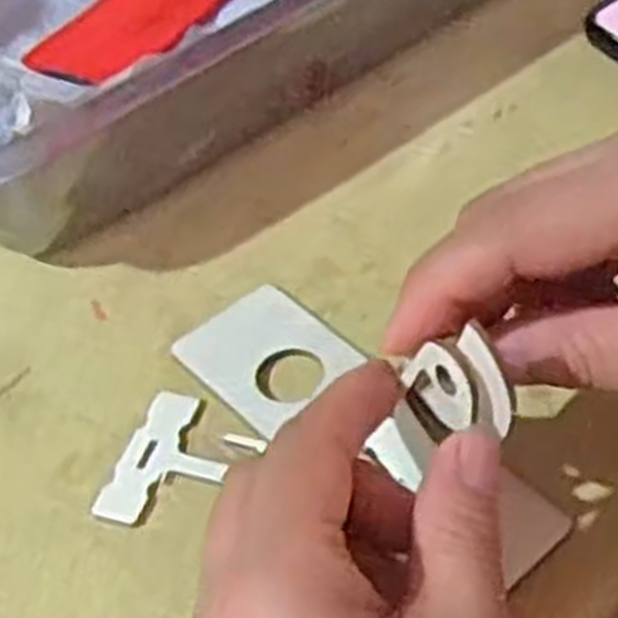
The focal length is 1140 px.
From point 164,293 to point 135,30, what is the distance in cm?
14.9

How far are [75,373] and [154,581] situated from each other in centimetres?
9.0

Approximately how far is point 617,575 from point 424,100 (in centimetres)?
23.0

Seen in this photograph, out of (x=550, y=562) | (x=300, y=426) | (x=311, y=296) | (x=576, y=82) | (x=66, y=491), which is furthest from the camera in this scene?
(x=576, y=82)

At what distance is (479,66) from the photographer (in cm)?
49.3

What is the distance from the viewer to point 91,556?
0.356 m

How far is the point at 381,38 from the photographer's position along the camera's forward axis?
1.616 ft

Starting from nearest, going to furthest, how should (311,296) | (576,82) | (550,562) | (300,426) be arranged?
1. (300,426)
2. (550,562)
3. (311,296)
4. (576,82)

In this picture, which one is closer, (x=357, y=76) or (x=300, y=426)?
(x=300, y=426)

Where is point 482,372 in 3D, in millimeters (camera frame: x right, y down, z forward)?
(44, 16, 283)

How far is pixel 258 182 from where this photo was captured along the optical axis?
45.6cm

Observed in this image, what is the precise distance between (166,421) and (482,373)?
0.445 ft

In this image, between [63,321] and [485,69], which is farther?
[485,69]

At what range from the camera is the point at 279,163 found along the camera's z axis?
46.1 cm

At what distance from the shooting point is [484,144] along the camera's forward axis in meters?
0.455

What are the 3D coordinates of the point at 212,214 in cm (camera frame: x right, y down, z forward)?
(-3.7, -3.7, 44.9)

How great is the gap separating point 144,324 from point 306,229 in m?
0.071

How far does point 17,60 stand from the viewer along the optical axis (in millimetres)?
511

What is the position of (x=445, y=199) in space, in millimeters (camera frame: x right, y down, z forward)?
(53, -42, 436)

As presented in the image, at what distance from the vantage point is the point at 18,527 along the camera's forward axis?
366 mm

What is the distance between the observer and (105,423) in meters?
0.388

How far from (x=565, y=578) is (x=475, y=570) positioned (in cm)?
7.9

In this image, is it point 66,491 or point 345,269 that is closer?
point 66,491
